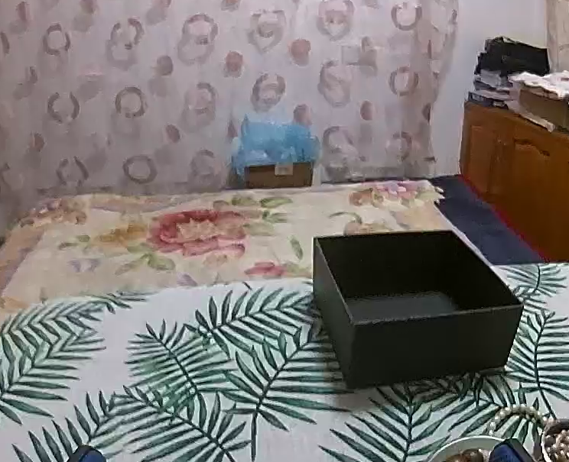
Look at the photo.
Could you figure out which of pixel x=190, y=183 and pixel x=378, y=382 is farther away?
=> Pixel x=190, y=183.
Quick check: how far is pixel x=190, y=183 from pixel x=344, y=63?
=> About 3.0 feet.
the camera and pixel x=113, y=163 less than 4 feet apart? True or false?
=> False.
How much farther than pixel x=401, y=211 is pixel x=511, y=102 from the camera?
=> About 1.9 feet.
How far into the scene is pixel x=344, y=63, counting from the camera?
=> About 6.9 feet.
Find out if pixel x=258, y=230 is farther than 6 feet from the camera
True or false?
=> False.
How far apart are pixel x=378, y=382 and pixel x=113, y=163 in real space, point to point?
=> About 6.7 feet.
